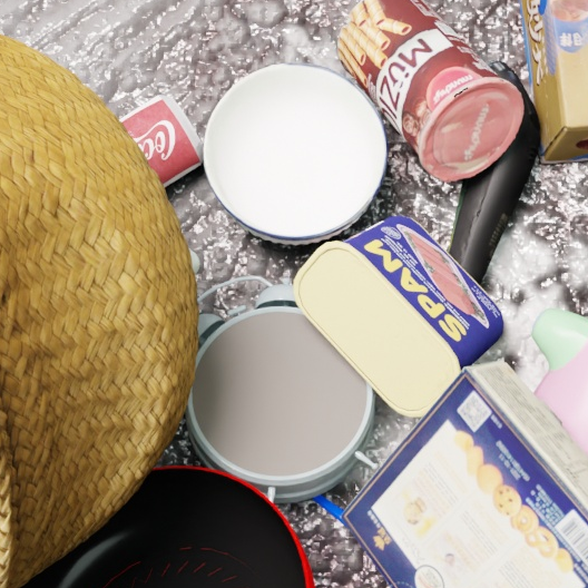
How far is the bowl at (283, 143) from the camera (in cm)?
67.7
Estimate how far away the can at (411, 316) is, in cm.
64.3
